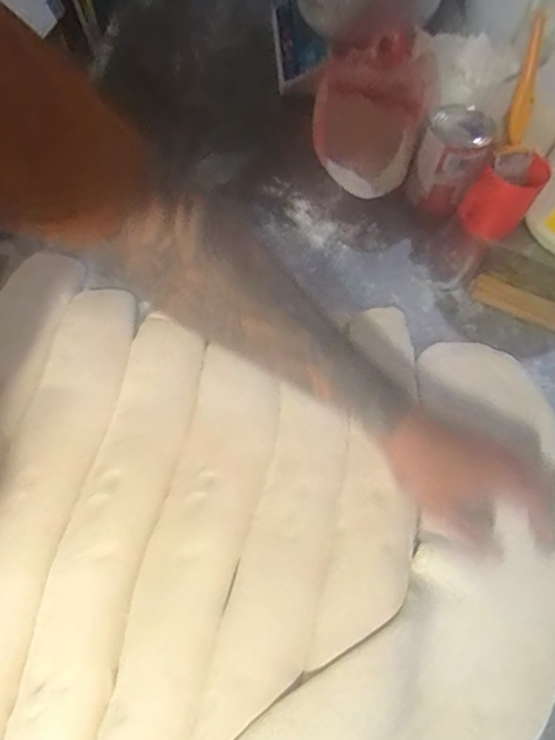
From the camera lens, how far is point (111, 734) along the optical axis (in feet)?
1.223

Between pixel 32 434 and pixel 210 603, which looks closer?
pixel 210 603

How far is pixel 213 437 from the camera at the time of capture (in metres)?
0.489

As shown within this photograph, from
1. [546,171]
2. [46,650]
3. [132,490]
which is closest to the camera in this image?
[46,650]

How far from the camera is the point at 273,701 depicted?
392mm

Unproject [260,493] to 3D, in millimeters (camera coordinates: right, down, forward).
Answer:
(-18, 118, 476)

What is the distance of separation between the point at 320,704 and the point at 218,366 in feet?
1.033

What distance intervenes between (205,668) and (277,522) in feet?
0.444

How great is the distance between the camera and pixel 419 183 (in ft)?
2.197

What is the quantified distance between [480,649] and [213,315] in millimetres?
368

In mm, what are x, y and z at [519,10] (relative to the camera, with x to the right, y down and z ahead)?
(299, -446, 711)

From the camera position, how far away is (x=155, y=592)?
43.3 cm

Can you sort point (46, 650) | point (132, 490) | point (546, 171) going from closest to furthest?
point (46, 650), point (132, 490), point (546, 171)

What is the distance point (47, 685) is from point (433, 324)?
0.530 m

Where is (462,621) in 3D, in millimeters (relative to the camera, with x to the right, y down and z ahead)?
(161, 224, 453)

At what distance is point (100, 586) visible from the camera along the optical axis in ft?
1.410

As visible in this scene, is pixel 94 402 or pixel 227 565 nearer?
pixel 227 565

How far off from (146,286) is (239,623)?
0.289m

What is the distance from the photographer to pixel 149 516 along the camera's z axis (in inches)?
18.11

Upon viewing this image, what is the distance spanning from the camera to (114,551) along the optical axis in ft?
1.460

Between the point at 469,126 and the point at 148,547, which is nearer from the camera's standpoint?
the point at 148,547

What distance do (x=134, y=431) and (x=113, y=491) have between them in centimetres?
6.2

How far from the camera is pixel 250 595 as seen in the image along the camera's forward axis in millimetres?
436
